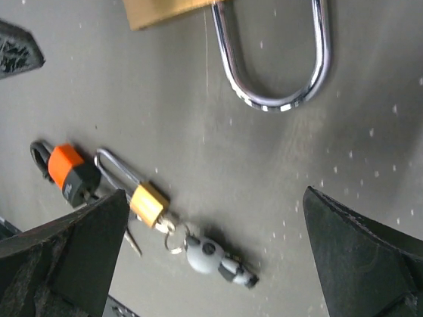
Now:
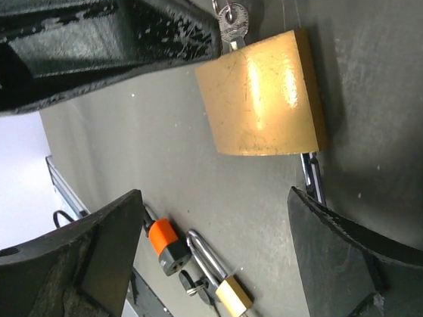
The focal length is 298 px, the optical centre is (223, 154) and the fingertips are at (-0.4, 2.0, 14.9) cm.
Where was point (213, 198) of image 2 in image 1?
[124, 100]
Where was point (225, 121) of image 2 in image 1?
out of view
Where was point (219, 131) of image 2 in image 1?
[133, 1]
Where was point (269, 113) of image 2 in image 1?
out of view
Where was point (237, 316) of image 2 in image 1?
[154, 221]
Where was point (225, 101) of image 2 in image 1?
out of view
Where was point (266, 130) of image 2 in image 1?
out of view
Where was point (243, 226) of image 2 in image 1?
[158, 120]
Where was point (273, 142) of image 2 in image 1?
out of view
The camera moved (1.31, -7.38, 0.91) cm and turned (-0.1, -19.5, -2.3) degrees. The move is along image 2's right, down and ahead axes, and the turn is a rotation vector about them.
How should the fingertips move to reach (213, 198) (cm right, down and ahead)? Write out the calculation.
In image 1: (124, 100)
Lens distortion: small
With the camera's turn undone = (124, 100) rotated by (0.1, 19.5, 2.3) degrees = (231, 100)
Disparity in y = 100 − 198 = -98 px
Pixels from centre = 100 − 154 = -54 px
Depth = (focal length × move down − pixels from centre × move ahead) ÷ disparity = (298 × (-7.38) − (-54) × 0.91) ÷ (-98) = (-2199.24 − (-49.14)) ÷ (-98) = -2150.1 ÷ (-98) = 21.9 cm
Right of the camera = (x − centre x) × depth ÷ focal length = (213 − 223) × 21.9 ÷ 298 = -0.7 cm
Down from the camera = (y − centre y) × depth ÷ focal length = (198 − 154) × 21.9 ÷ 298 = 3.2 cm
From the fingertips = (right, down, depth) − fingertips = (-0.7, 3.2, 21.9) − (-0.4, 2.0, 14.9) = (-0.3, 1.2, 7.0) cm
Between the fingers? no
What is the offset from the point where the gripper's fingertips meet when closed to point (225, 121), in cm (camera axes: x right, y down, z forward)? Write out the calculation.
In image 1: out of view, so can't triangulate
Depth by eye ≈ 15.4 cm
Right of the camera = (x − centre x) × depth ÷ focal length = (225 − 223) × 15.4 ÷ 298 = 0.1 cm
Down from the camera = (y − centre y) × depth ÷ focal length = (121 − 154) × 15.4 ÷ 298 = -1.7 cm
From the fingertips = (right, down, depth) − fingertips = (0.1, -1.7, 15.4) − (-0.4, 2.0, 14.9) = (0.5, -3.7, 0.5) cm
Between the fingers? no
